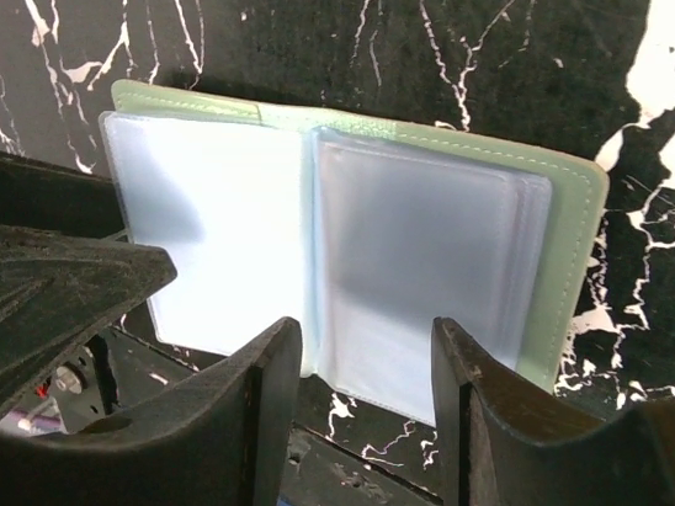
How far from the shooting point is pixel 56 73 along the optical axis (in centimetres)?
21.5

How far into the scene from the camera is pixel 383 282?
0.17 m

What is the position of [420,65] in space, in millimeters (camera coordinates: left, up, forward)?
(-22, 49, 139)

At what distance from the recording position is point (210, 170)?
0.17 meters

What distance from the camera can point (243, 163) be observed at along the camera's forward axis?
0.560 ft

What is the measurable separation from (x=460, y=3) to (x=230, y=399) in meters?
0.10

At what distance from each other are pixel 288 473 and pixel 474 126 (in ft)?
0.66

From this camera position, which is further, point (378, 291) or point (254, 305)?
point (254, 305)

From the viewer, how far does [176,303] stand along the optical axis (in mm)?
209

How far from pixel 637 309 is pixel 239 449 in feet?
0.36

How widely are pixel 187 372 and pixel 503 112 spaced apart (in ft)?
0.67

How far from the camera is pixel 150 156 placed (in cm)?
17.9

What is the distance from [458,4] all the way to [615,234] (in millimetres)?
70

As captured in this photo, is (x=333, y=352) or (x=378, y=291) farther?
(x=333, y=352)

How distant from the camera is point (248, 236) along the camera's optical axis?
7.20 inches

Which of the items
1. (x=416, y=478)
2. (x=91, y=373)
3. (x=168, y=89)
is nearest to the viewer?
(x=168, y=89)

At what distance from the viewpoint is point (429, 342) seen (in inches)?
6.57

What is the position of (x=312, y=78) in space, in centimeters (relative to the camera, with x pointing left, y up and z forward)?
(0.7, 5.1, 15.8)

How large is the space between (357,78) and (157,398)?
0.327ft

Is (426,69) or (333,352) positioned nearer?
(426,69)

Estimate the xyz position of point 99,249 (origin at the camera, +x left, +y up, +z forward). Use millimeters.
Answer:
(63, 1, 150)

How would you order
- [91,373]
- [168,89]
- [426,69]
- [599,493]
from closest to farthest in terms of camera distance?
[599,493] < [426,69] < [168,89] < [91,373]

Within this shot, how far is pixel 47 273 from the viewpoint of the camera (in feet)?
0.47
